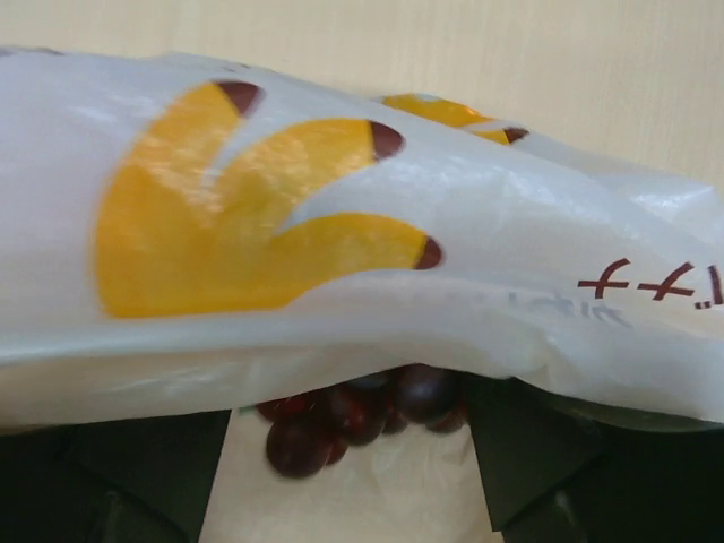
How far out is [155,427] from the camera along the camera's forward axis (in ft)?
0.302

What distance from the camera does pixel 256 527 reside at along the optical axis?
19.4cm

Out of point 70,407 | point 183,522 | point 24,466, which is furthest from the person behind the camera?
point 183,522

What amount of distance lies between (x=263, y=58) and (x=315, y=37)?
0.99 inches

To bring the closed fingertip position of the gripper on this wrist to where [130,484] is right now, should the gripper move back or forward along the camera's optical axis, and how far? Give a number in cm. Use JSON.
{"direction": "back", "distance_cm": 7.0}

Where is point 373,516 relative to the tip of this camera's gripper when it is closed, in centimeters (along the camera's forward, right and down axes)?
(4.4, 0.9, 8.6)

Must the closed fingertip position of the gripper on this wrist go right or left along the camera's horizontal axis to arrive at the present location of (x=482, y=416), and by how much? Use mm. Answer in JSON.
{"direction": "right", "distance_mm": 38}

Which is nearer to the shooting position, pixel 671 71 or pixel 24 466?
pixel 24 466

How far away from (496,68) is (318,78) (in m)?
0.079

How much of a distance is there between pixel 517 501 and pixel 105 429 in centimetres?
8.3

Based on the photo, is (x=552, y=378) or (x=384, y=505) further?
(x=384, y=505)

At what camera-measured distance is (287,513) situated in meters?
0.194

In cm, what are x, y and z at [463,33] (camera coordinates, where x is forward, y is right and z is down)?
(19.7, 4.4, -10.7)

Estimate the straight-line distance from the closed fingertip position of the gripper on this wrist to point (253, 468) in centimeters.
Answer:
9.1

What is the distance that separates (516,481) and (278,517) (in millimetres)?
134

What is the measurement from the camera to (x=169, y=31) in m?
0.201

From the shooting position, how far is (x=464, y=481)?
0.633ft

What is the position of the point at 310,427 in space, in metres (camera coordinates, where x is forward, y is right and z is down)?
(0.154, -0.019, 0.052)

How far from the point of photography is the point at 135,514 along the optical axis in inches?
3.17

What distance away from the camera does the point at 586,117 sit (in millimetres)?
195

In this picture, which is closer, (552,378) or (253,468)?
(552,378)

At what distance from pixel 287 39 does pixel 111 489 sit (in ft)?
0.621

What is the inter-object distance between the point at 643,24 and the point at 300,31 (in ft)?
0.498

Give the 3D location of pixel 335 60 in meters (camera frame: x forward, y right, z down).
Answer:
(0.198, -0.013, -0.096)

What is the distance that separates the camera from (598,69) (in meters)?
0.195

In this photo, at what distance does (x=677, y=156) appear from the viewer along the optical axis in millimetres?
193

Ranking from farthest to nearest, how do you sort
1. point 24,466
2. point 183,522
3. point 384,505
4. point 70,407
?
point 384,505, point 183,522, point 70,407, point 24,466
